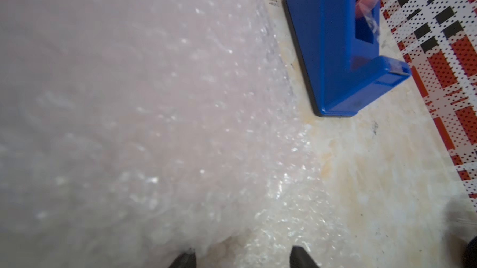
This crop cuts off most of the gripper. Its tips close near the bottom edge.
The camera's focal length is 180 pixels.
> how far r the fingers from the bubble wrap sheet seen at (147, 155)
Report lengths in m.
About 0.076 m
